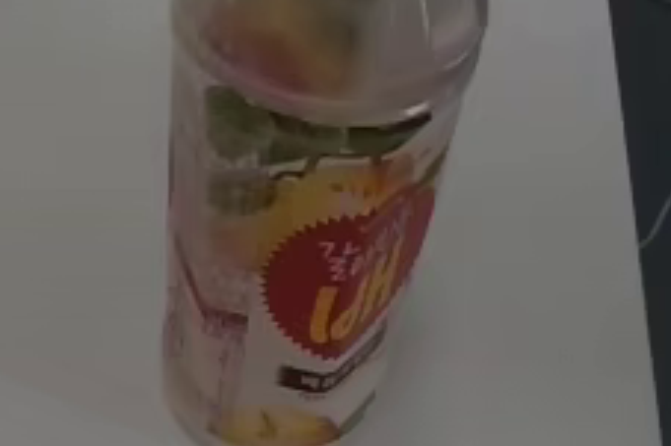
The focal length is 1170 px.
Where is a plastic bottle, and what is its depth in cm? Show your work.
Position in the image: (329, 33)
Edge pixels: (174, 57), (473, 63)
Span in pixels = sqrt((473 - 174)^2 + (63 - 57)^2) = 299 px
True span: about 6.3 cm
Distance = focal length * true span / span in pixels = 1170 * 6.3 / 299 = 24.7 cm
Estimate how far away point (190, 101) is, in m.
0.252
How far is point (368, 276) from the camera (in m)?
0.284
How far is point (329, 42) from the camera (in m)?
0.228
